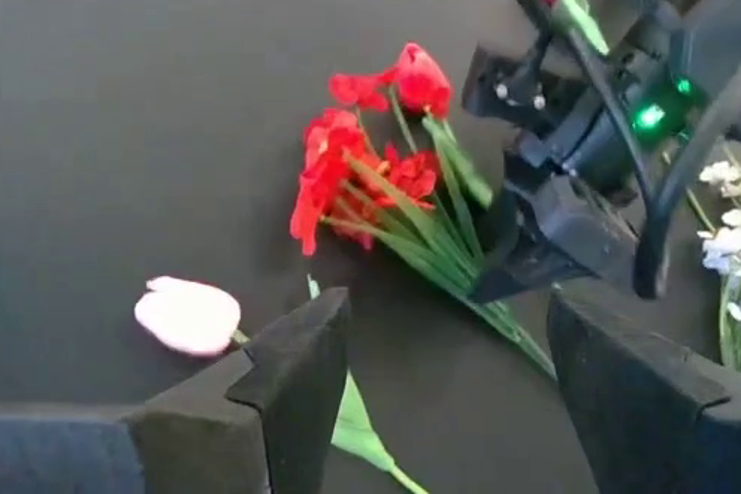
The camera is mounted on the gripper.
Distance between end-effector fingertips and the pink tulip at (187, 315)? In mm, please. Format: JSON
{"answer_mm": 166}
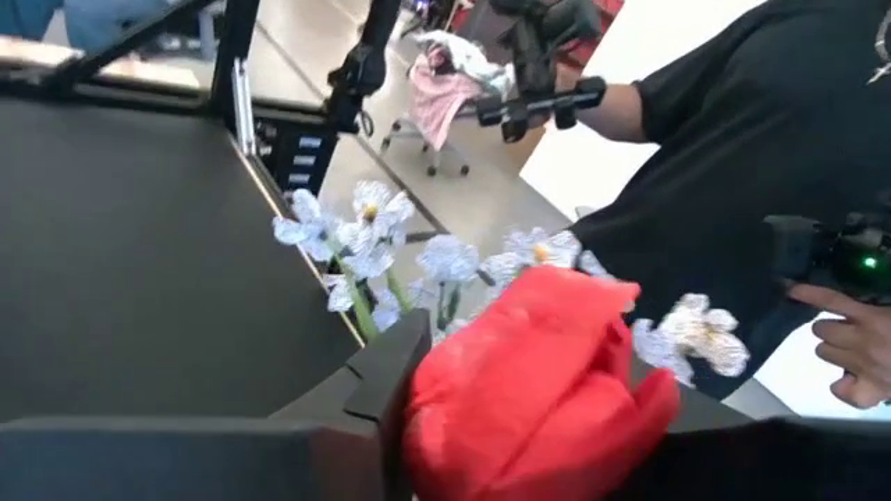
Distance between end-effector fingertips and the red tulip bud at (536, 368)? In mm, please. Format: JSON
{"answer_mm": 41}
